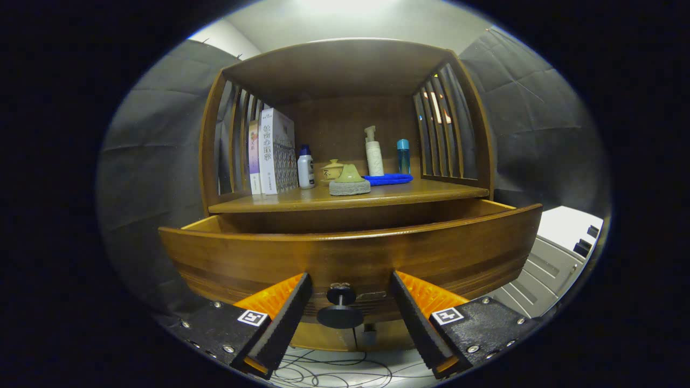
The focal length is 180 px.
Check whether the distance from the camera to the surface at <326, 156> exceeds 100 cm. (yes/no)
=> No
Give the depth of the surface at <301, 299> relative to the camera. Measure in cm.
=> 11.0
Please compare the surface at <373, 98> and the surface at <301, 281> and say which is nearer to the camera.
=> surface at <301, 281>
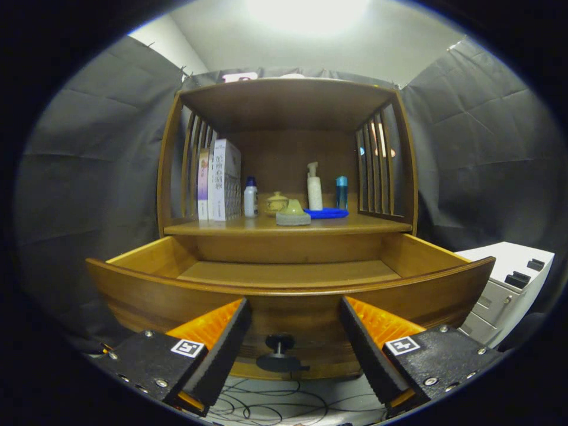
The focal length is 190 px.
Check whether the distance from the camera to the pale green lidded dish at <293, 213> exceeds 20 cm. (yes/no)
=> Yes
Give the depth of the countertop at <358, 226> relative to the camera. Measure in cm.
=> 36.0
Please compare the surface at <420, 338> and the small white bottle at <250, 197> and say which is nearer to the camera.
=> surface at <420, 338>
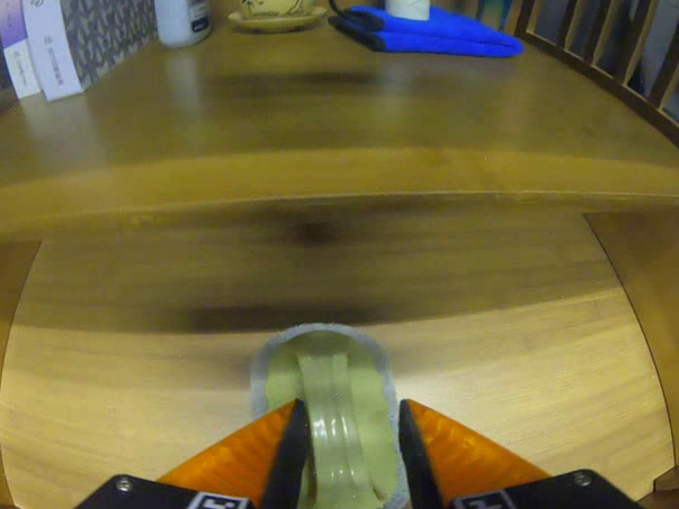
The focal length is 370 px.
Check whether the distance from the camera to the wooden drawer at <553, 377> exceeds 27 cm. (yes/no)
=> No
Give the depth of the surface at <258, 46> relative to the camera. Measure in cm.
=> 22.6
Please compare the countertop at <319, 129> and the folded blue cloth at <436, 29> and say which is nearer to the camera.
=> countertop
